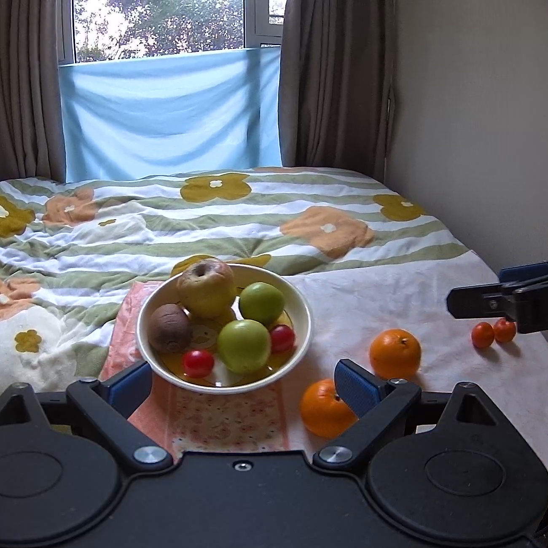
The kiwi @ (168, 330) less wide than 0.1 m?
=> Yes
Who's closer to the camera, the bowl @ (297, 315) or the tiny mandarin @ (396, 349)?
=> The tiny mandarin
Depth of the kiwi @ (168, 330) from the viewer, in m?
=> 0.325 m
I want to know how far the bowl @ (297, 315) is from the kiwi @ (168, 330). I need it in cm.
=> 14.9 cm
